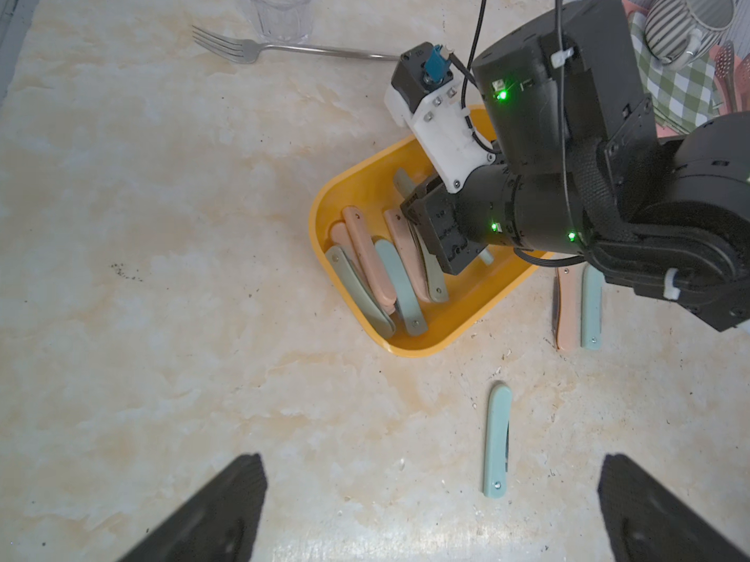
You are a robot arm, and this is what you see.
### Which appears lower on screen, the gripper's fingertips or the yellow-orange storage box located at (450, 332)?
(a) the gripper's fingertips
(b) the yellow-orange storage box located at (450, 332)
a

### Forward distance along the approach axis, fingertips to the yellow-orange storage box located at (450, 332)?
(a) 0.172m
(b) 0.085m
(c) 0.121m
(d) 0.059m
a

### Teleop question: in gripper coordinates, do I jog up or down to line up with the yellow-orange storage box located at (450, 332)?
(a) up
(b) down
b

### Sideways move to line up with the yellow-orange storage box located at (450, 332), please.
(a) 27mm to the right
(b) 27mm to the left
a

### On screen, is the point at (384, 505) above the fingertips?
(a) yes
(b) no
b

